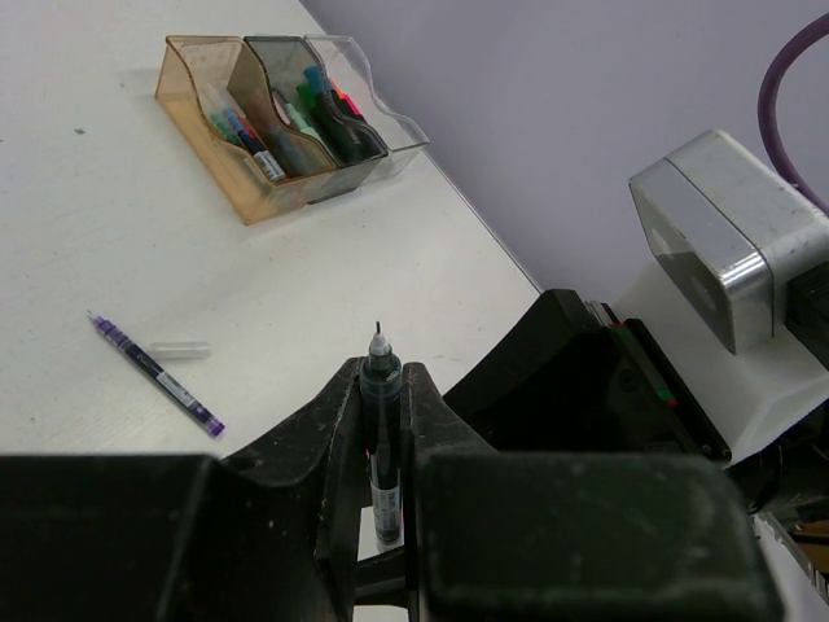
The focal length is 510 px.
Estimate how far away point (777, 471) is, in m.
0.174
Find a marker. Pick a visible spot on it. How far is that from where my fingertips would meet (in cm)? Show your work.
Where the fingertips would meet: pixel (386, 373), depth ≈ 14.9 cm
Marker: pixel (105, 327), depth ≈ 34.6 cm
Forward = object depth − fingertip depth = 34.6 − 14.9 = 19.7 cm
Right of the fingertips ≈ -20.0 cm
Down from the fingertips ≈ -0.9 cm
Straight-line distance = √(forward² + right² + down²) = √(19.7² + (-20.0)² + (-0.9)²) = 28.1 cm
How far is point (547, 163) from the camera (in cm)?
66.9
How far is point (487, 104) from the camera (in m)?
0.673
